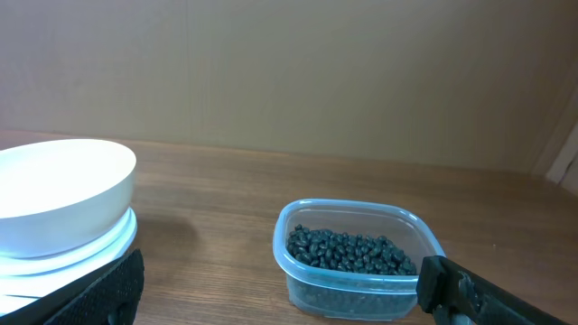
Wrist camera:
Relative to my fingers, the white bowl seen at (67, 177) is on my left.
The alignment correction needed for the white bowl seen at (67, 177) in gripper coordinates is 277 millimeters to the left and 98 millimeters down.
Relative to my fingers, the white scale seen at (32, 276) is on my left.
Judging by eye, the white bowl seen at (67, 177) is 365 millimeters from the camera.
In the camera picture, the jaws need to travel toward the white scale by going down.
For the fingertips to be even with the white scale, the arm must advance 130 millimeters.
